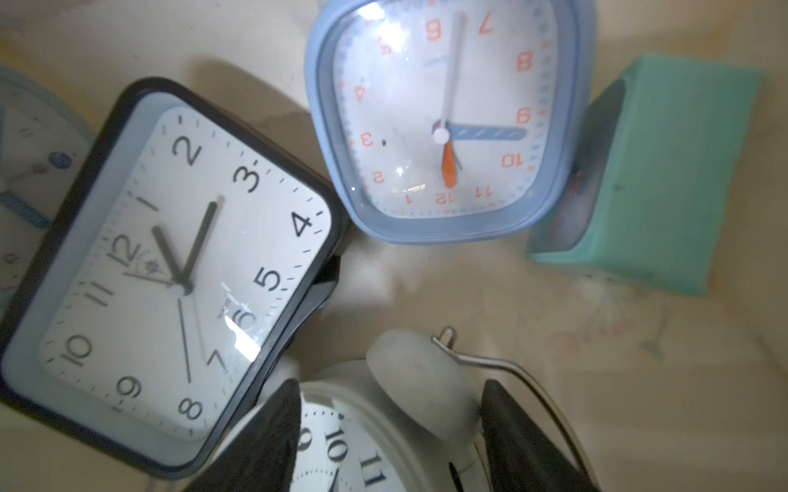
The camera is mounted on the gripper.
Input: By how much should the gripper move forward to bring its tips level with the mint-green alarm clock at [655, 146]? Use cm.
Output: 1.8
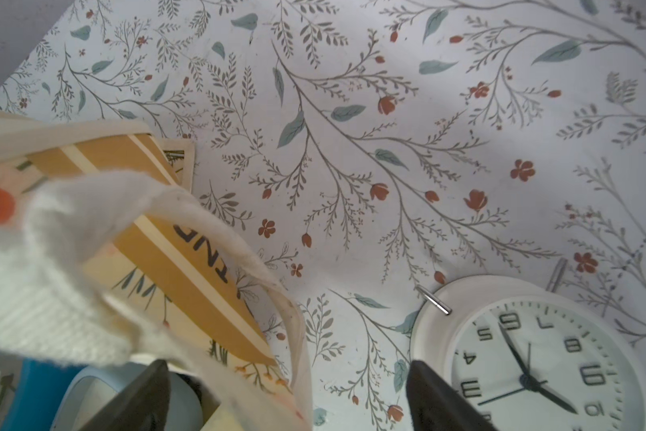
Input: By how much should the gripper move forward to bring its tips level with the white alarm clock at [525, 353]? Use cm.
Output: 5.1
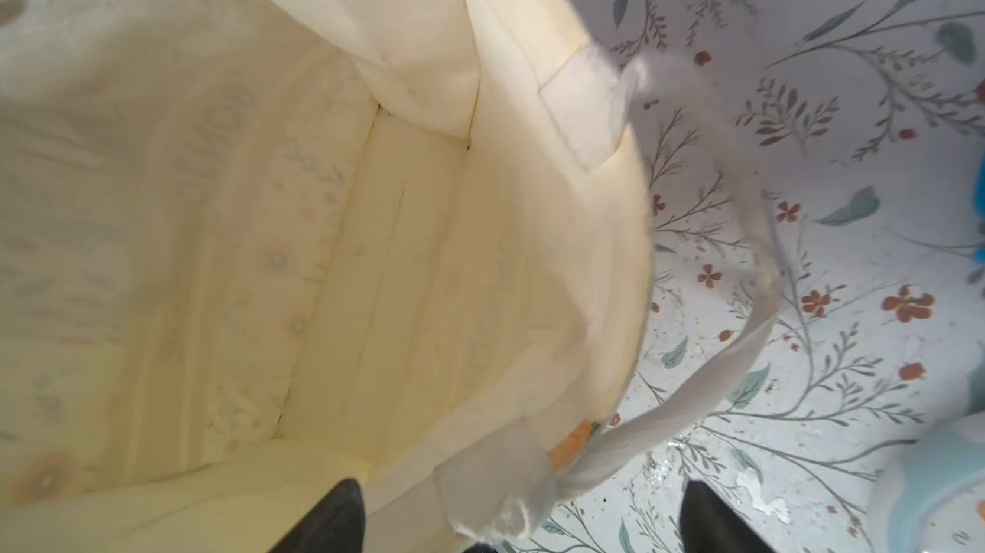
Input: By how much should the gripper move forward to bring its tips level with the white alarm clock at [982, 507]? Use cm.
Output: 4.9
